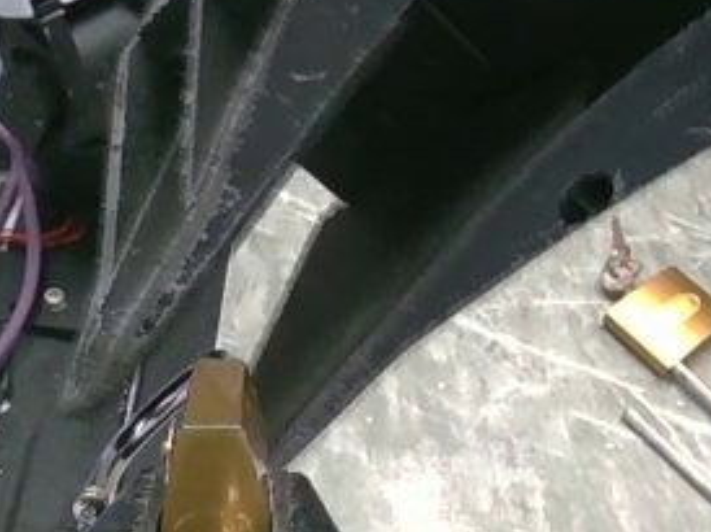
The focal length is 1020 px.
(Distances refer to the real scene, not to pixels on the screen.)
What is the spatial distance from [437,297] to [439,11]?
5.0 cm

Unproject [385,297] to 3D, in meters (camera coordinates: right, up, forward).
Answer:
(0.005, -0.005, 0.174)

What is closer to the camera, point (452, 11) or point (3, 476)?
point (452, 11)

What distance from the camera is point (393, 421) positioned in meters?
0.517

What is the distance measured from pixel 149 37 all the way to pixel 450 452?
35.2 cm

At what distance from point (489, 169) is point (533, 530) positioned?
0.348 m

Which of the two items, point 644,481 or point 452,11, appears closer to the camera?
point 452,11

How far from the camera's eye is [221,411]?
11.9cm

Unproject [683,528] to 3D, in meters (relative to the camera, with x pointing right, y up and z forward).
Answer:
(0.159, -0.127, 0.499)

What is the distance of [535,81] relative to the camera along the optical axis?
184mm

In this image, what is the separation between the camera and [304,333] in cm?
19.0

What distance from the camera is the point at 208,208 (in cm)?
15.3

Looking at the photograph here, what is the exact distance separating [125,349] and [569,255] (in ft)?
1.559

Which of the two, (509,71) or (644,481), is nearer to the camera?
(509,71)

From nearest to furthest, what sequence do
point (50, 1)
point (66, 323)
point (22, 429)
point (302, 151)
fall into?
point (302, 151) < point (50, 1) < point (22, 429) < point (66, 323)

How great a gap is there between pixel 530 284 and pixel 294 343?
0.412 meters

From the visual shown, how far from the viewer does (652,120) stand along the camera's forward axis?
16.5 centimetres

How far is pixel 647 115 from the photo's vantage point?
0.538ft

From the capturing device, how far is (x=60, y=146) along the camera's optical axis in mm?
505

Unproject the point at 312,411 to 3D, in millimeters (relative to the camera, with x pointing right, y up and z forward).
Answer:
(-7, -24, 169)

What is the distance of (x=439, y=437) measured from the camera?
51.5cm

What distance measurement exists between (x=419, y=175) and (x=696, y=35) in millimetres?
58

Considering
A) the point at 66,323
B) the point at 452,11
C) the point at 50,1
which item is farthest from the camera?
the point at 66,323
